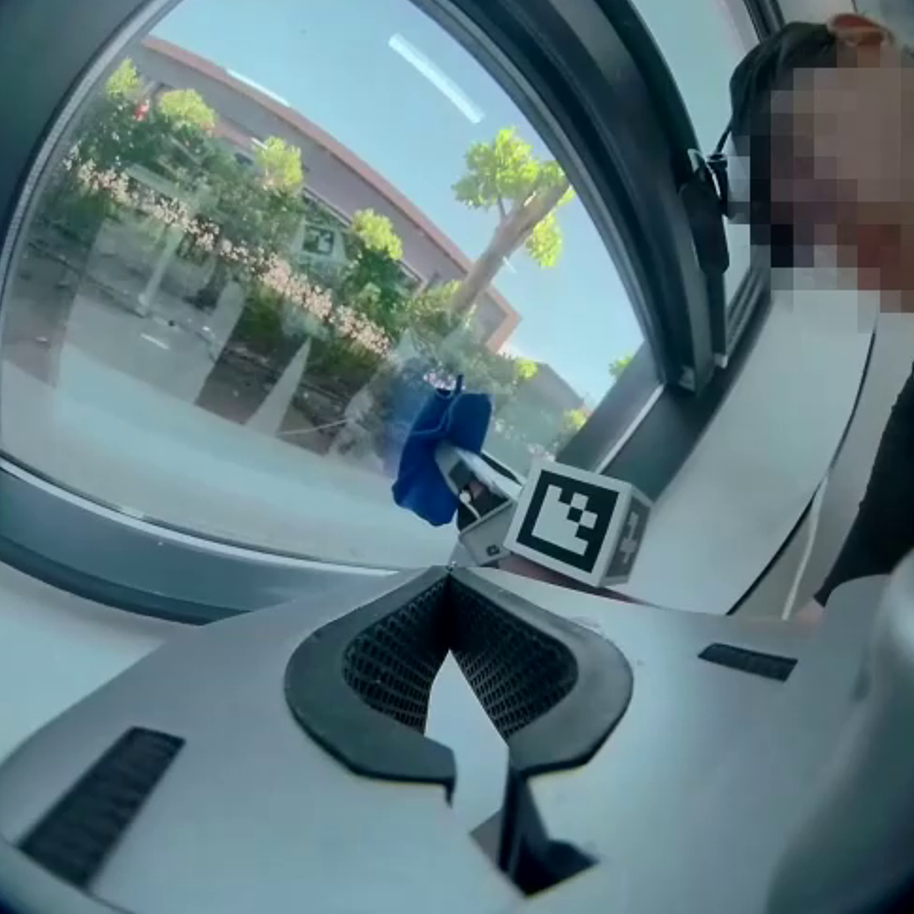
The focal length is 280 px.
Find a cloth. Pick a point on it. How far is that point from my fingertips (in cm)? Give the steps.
Where the fingertips would meet: at (461, 560), depth ≈ 11.0 cm
Cloth: at (430, 449), depth ≈ 28.2 cm
Forward = object depth - fingertip depth = 28.2 - 11.0 = 17.2 cm
Right of the fingertips ≈ -1.9 cm
Down from the fingertips ≈ -3.3 cm
Distance = sqrt(forward^2 + right^2 + down^2) = sqrt(17.2^2 + (-1.9)^2 + (-3.3)^2) = 17.6 cm
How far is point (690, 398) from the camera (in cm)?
47.9
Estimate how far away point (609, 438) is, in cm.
55.4
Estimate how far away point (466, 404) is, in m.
0.27
